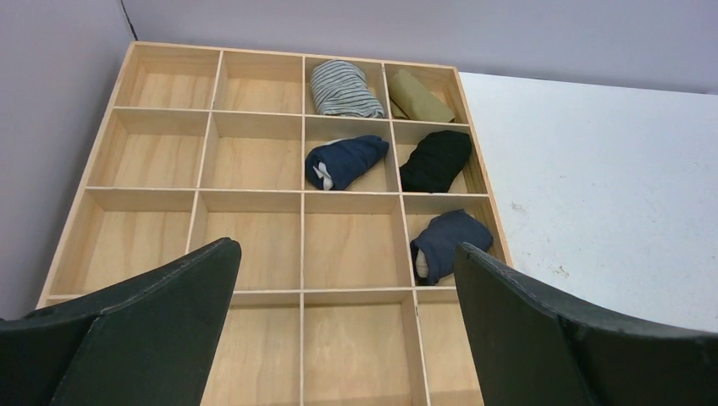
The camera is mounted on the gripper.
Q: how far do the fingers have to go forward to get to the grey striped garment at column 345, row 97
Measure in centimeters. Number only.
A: 33
